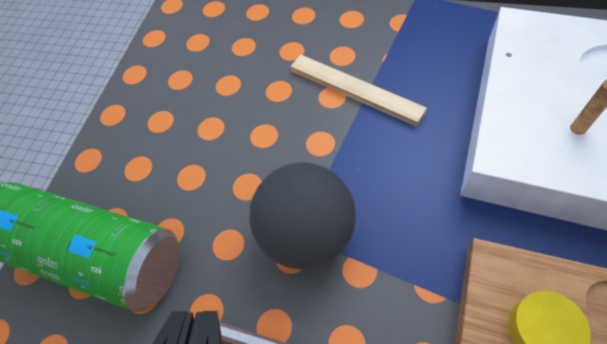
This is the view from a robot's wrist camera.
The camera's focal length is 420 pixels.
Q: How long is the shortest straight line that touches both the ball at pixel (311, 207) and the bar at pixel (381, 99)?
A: 88 mm.
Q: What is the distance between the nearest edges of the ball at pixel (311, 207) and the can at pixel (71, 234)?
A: 52 mm.
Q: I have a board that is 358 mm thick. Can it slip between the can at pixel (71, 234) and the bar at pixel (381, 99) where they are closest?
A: No.
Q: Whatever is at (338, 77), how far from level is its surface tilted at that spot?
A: 0°.
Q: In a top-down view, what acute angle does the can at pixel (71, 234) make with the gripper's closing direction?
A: 20°.
